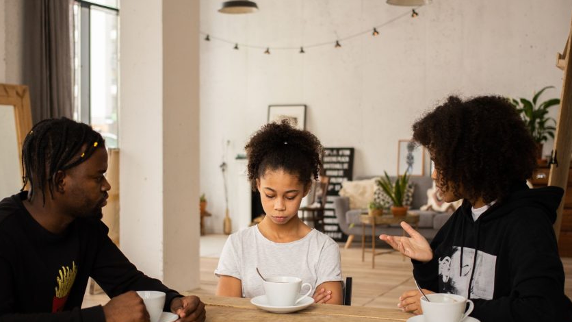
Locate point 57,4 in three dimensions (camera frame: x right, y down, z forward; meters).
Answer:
(-1.77, -1.21, 5.28)

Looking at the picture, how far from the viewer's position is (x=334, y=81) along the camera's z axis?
29.0ft

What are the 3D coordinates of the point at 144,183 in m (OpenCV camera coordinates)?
(-1.00, 0.16, 4.79)

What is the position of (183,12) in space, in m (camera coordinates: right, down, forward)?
(-0.74, -1.08, 4.96)

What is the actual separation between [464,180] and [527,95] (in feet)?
21.9

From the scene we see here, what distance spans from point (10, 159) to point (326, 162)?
518 centimetres

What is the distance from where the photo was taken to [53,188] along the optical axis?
151 cm

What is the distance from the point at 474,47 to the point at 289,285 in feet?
23.5

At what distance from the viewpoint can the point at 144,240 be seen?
478 centimetres

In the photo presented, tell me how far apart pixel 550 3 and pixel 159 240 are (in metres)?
5.50

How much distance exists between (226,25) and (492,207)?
8103 mm

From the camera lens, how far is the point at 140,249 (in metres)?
4.79

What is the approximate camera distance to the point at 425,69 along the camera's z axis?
837 centimetres

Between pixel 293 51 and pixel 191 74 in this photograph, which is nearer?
pixel 191 74

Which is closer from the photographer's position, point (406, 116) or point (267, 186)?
point (267, 186)

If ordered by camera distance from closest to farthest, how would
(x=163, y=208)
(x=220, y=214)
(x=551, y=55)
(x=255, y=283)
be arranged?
(x=255, y=283) → (x=163, y=208) → (x=551, y=55) → (x=220, y=214)

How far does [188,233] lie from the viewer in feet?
16.4

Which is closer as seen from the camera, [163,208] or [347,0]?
[163,208]

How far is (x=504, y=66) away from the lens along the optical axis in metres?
8.01

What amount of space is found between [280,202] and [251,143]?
10.7 inches

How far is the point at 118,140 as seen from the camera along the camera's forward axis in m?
8.27

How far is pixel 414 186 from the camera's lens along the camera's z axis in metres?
8.11

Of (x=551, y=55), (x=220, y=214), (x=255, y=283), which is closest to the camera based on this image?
(x=255, y=283)
